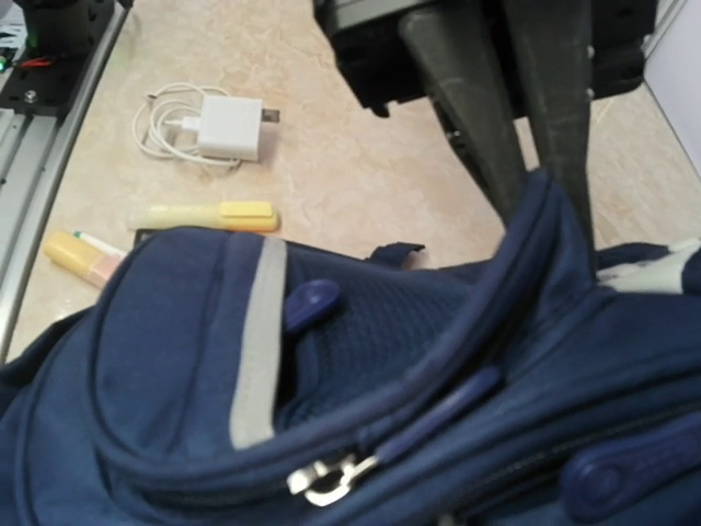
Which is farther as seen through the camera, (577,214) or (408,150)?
(408,150)

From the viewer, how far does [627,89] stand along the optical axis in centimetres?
17.4

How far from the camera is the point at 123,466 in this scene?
110 millimetres

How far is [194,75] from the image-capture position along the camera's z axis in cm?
53.8

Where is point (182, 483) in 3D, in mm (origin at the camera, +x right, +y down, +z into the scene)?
(-32, 43, 104)

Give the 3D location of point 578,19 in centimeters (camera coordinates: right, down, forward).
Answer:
(5.8, -6.0, 12.6)

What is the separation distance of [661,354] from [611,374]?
1.1 centimetres

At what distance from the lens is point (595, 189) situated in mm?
567

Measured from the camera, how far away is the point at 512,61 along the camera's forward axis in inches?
5.57

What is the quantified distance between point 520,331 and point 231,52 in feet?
1.785

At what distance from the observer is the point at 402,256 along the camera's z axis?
17.03 inches

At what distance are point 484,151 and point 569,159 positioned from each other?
2.1cm

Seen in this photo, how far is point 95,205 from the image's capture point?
421mm

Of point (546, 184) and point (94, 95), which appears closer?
point (546, 184)

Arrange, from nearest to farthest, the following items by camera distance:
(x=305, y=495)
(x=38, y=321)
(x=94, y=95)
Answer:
(x=305, y=495) < (x=38, y=321) < (x=94, y=95)

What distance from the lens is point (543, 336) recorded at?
0.354ft

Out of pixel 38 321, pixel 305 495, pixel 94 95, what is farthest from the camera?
pixel 94 95

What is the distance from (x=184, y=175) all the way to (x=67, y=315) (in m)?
0.156

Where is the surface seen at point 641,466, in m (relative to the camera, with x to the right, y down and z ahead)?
(0.049, 0.034, 0.083)

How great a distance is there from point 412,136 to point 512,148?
429mm

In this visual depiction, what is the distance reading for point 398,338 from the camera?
13.1cm

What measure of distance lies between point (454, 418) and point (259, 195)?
384 millimetres

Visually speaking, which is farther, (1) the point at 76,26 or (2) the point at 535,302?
(1) the point at 76,26
